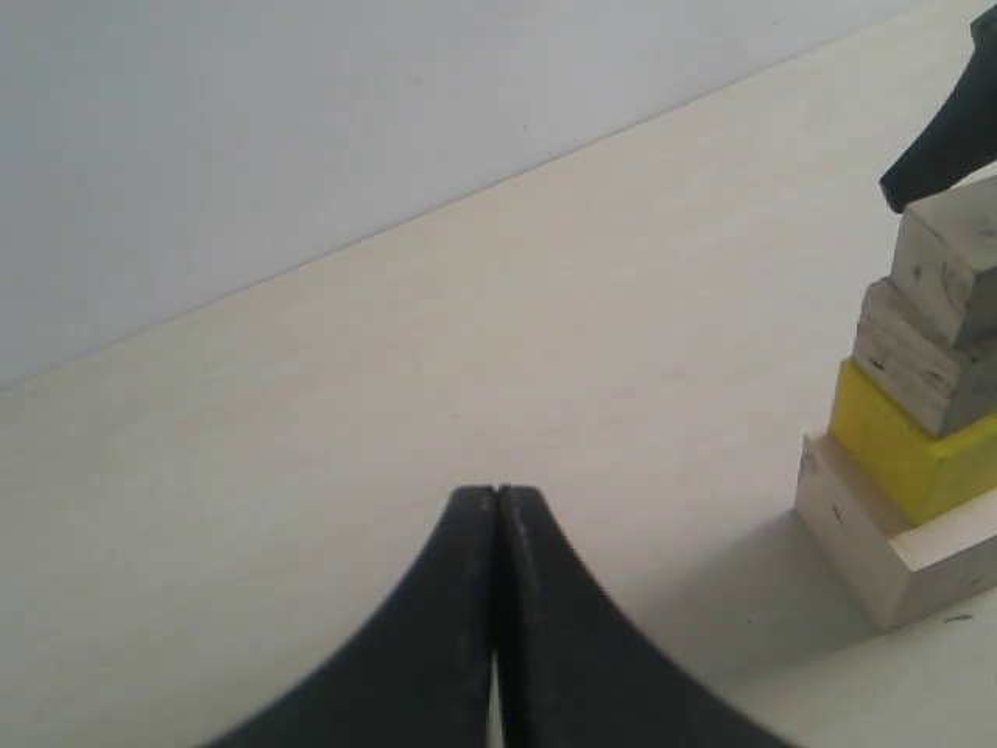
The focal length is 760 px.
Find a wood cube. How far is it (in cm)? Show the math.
Position in the image: (943, 271)
Endpoints: (944, 192), (944, 338)
Size in the image = 338 - 192 = 146 px
Real size ≈ 5.3 cm
Distance = focal length · real size / size in the image = 760 · 5.3 / 146 = 27.6 cm
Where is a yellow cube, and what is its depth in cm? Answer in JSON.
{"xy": [926, 474], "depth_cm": 32.4}
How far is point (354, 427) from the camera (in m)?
0.56
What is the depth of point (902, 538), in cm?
35.2
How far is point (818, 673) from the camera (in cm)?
39.4
